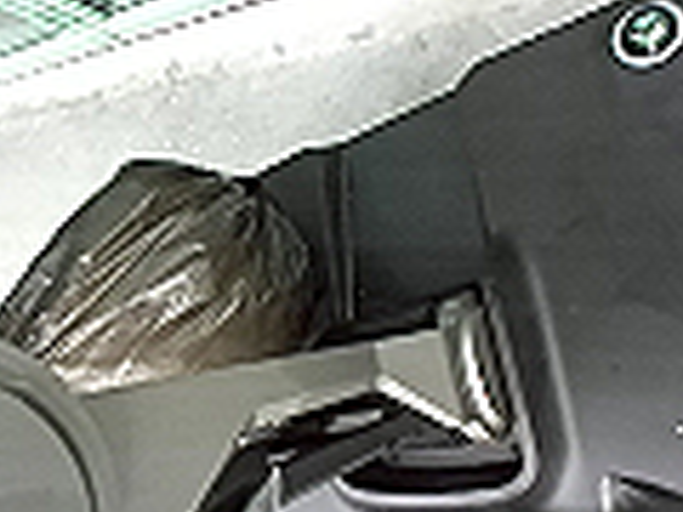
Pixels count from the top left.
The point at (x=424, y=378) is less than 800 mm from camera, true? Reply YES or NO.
YES
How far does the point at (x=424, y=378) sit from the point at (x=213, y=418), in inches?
6.9 in
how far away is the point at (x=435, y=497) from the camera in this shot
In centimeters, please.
44.6 cm
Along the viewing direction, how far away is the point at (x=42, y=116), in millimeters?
1704 mm
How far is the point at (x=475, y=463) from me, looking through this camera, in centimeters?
46.7 cm
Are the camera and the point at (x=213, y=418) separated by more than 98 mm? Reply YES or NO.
YES
